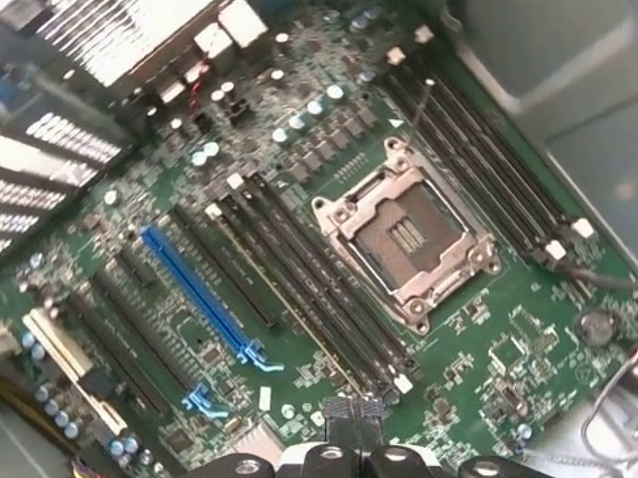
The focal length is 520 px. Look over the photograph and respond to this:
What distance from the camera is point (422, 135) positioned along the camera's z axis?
0.31m

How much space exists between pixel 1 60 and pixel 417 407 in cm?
26.9

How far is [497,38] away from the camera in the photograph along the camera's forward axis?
27.2 centimetres

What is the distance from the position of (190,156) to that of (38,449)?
0.19 meters

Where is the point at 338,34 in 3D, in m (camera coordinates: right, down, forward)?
(0.012, -0.123, 0.310)

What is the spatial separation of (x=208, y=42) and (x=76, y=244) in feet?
0.47

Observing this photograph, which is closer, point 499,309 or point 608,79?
point 608,79

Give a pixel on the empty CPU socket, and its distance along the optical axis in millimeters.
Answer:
(408,236), 306 millimeters

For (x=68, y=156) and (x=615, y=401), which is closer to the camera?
(x=68, y=156)

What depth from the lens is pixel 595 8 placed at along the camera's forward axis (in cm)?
19.9

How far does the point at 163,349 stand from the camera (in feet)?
0.99

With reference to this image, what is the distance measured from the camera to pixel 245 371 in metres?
0.31

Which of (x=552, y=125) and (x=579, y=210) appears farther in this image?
(x=579, y=210)

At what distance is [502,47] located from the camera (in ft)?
0.90

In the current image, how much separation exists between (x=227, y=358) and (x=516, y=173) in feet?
0.67

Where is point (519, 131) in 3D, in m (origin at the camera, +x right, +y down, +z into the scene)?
(0.120, -0.064, 0.307)

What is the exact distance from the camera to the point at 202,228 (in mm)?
307

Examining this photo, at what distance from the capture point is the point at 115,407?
28.7 cm
